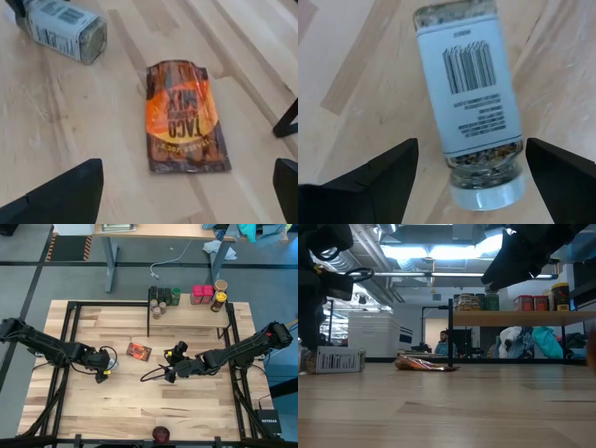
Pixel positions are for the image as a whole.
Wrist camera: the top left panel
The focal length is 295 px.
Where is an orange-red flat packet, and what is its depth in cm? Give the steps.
Pixel: (184, 128)
Endpoints: (145, 120), (216, 114)
Size in pixels = √((216 − 145)² + (120 − 114)²) = 71 px
Real size ≈ 7.6 cm
Distance = focal length × real size / size in pixels = 295 × 7.6 / 71 = 31.6 cm
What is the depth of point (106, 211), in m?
0.249
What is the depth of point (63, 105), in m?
0.305
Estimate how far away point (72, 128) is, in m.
0.290
